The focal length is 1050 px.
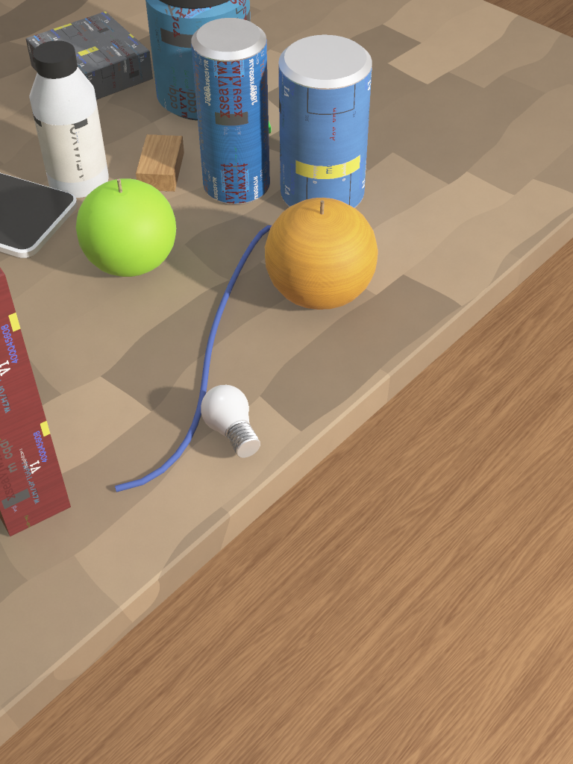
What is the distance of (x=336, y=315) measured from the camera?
2.435ft

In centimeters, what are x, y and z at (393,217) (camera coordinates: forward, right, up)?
(81.2, 8.3, 12.7)

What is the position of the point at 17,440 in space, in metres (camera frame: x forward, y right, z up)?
(0.571, -0.146, -0.032)

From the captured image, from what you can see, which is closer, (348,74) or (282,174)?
(348,74)

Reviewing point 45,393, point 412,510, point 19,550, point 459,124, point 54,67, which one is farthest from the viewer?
point 412,510

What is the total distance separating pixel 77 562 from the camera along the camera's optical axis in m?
0.610

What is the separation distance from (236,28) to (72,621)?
422mm

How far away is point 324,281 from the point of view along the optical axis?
69.9cm

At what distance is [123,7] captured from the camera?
1.024 m

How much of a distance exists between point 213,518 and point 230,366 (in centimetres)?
12.2

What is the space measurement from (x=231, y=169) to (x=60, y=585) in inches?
13.68

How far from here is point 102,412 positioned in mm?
685

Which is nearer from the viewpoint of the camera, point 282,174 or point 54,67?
point 54,67

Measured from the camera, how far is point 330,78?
0.721 meters

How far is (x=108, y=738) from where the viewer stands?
125.4cm

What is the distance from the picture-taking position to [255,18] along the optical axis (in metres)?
1.008

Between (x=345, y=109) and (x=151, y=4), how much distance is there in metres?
0.206
